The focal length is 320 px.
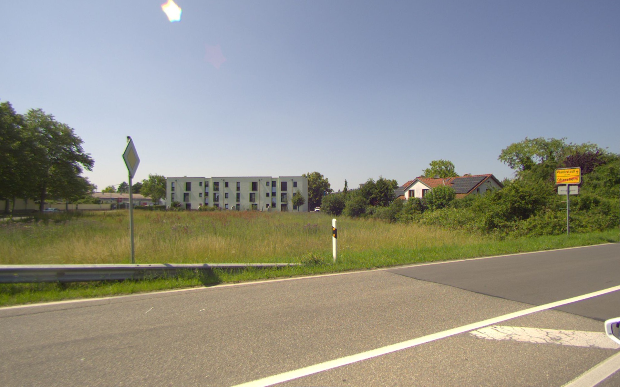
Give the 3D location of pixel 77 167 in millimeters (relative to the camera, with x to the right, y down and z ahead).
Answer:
(-36968, -4335, 49973)

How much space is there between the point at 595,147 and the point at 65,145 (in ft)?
222

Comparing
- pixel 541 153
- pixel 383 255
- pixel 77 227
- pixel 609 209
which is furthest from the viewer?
pixel 541 153

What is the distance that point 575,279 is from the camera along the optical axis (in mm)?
6161

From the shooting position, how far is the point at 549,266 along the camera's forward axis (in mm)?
7489

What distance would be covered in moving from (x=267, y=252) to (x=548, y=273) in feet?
30.5

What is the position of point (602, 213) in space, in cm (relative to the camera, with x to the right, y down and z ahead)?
(1799, 105, 1973)

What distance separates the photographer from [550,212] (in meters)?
18.9

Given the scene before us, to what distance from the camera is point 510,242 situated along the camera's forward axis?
12241 mm

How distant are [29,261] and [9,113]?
3419cm

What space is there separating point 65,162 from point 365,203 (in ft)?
152

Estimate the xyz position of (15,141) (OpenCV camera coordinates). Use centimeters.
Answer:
(-2958, -520, 3164)

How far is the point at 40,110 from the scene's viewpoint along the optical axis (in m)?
46.3

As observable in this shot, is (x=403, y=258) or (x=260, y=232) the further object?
(x=260, y=232)

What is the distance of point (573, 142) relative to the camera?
32810 mm

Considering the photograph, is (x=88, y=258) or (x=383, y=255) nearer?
(x=383, y=255)

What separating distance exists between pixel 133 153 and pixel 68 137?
52199 mm

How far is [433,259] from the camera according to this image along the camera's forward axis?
28.8 ft

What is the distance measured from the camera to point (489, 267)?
7.52m

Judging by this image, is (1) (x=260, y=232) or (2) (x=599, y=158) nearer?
(1) (x=260, y=232)

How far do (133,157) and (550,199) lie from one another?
26096mm

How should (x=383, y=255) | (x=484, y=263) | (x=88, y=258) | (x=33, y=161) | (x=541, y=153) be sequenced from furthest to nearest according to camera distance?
(x=33, y=161) → (x=541, y=153) → (x=88, y=258) → (x=383, y=255) → (x=484, y=263)

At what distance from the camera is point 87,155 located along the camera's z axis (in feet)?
169
